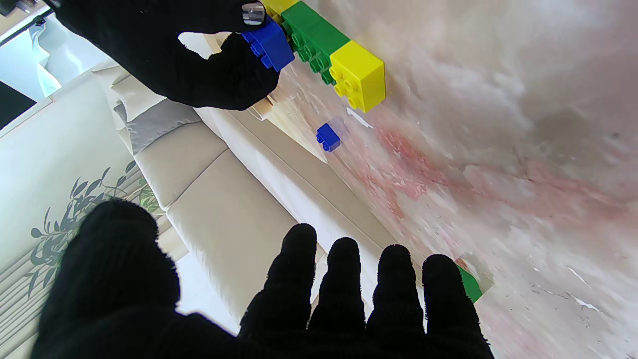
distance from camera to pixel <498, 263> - 9 inches
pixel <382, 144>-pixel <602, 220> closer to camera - Pixel <602, 220>
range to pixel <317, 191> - 24 inches
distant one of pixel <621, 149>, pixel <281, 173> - Pixel <281, 173>
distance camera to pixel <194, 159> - 28 inches
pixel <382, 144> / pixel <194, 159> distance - 24 inches
